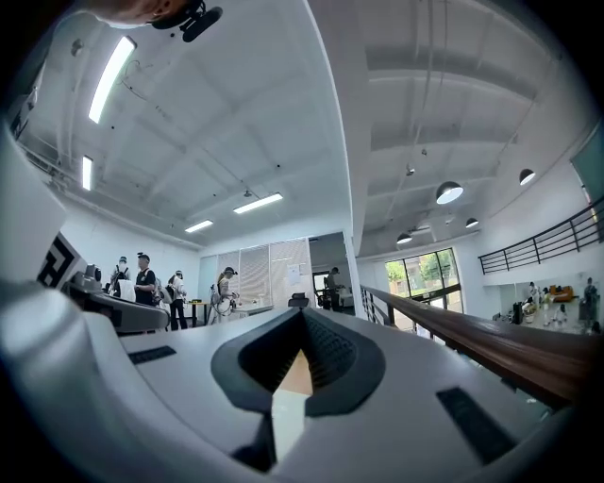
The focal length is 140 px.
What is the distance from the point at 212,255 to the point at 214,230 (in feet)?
3.134

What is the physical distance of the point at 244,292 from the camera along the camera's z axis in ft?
11.966

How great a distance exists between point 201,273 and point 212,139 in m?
4.517

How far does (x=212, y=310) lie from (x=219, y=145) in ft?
10.698

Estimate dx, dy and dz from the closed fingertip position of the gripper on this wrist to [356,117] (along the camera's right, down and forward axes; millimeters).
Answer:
(383, -882, 662)

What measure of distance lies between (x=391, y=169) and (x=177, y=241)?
6.845m

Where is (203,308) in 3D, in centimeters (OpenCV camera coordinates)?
(-338.2, 242.9, 401.4)

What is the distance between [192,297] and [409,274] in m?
8.687

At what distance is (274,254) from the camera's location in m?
3.719

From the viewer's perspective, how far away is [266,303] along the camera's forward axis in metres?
3.337

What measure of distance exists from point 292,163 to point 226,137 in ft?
4.819

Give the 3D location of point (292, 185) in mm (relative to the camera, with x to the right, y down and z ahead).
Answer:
(-243, -1326, 3465)

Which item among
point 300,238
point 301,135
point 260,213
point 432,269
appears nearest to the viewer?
point 301,135

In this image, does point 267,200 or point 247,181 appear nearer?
point 267,200

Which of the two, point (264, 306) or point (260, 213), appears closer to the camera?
point (264, 306)

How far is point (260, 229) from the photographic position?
13.567 feet

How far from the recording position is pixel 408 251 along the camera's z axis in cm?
488.1

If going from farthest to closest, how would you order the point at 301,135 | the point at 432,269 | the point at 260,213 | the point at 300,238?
the point at 432,269, the point at 260,213, the point at 300,238, the point at 301,135

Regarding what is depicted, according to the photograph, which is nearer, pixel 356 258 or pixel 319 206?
pixel 319 206

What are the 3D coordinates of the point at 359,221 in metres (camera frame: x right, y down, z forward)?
(0.990, -0.283, 2.337)

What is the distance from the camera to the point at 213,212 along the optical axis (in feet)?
13.672

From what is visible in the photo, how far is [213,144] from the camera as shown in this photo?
7.359 feet

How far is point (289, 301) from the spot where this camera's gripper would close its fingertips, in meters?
3.270

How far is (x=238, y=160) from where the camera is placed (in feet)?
8.900

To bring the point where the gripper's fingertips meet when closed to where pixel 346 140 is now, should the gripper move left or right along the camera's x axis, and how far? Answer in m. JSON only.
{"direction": "right", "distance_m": 0.358}

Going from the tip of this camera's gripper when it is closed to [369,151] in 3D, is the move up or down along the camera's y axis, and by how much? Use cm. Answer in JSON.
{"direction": "up", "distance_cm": 79.9}

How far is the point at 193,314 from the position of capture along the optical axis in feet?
10.741
